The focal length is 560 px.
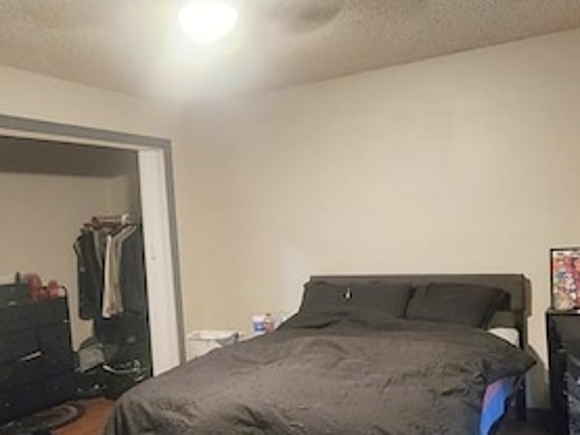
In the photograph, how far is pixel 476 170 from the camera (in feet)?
12.0

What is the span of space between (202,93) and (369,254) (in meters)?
1.82

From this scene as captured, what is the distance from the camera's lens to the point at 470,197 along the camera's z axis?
3.66 m

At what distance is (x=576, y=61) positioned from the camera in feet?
11.0

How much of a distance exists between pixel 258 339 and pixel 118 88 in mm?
2179

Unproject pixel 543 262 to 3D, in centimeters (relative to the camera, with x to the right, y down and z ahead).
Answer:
(159, 29, 344)

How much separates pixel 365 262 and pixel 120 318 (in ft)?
7.87

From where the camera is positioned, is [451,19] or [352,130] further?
[352,130]

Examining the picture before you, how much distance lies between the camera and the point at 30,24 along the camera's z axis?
288cm

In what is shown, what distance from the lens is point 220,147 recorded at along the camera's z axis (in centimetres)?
469

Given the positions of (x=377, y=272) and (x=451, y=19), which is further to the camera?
(x=377, y=272)

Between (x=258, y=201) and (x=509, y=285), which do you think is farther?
(x=258, y=201)

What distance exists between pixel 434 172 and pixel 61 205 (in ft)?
11.3

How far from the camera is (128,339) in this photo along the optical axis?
5033 millimetres

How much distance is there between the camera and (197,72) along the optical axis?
3.86m

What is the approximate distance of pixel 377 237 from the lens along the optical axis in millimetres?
3995

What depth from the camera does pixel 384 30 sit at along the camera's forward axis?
320cm

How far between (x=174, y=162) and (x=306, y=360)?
2521 millimetres

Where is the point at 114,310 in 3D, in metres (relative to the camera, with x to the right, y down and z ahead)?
(-1.51, 0.83, 4.90)

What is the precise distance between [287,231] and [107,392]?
2049mm

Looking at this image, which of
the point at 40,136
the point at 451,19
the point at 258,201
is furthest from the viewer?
the point at 258,201

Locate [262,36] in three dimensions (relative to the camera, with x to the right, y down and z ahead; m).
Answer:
(-0.14, -0.99, 3.19)

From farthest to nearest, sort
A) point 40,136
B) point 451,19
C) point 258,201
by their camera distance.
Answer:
point 258,201 → point 40,136 → point 451,19
